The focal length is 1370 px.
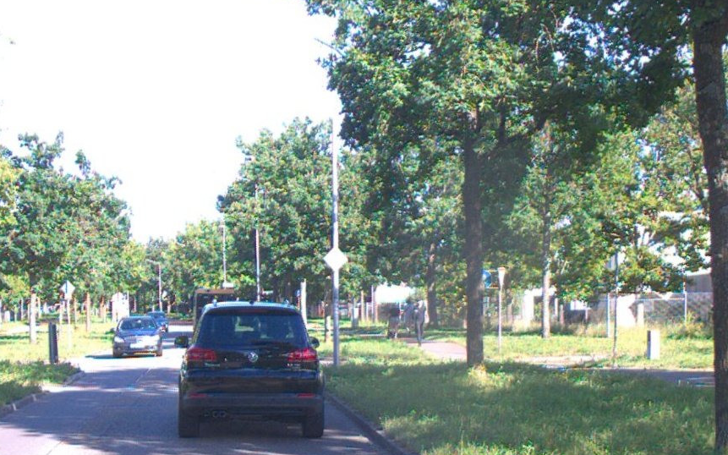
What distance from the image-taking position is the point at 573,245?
5475 cm

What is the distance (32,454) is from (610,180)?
3704 centimetres

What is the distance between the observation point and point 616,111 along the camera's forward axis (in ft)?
78.2

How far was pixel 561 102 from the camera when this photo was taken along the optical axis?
23.3 metres

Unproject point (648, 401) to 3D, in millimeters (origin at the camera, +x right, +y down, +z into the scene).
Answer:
(3754, 2193, 18220)

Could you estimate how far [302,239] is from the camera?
54103mm

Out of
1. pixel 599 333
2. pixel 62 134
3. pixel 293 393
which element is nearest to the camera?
pixel 293 393

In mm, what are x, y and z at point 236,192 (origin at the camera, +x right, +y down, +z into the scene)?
(-7214, -1860, 76827)

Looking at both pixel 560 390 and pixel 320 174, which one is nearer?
pixel 560 390

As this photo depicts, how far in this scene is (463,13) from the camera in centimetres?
2185

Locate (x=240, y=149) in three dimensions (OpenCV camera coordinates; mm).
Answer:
(-6013, -3622, 66568)

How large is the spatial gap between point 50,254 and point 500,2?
42.1m

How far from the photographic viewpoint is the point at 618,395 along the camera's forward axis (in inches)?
735

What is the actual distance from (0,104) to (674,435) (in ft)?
82.3

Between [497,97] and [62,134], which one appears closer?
[497,97]

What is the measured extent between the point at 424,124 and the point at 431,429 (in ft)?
31.7

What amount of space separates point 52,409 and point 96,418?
2679 millimetres

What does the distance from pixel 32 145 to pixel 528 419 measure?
46.6 metres

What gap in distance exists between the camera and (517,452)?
12.6 meters

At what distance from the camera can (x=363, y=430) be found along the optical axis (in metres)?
18.2

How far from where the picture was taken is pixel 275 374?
16.0m

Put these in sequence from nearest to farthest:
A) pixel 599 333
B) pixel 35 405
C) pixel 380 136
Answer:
pixel 380 136 → pixel 35 405 → pixel 599 333

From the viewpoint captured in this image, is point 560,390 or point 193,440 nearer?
point 193,440
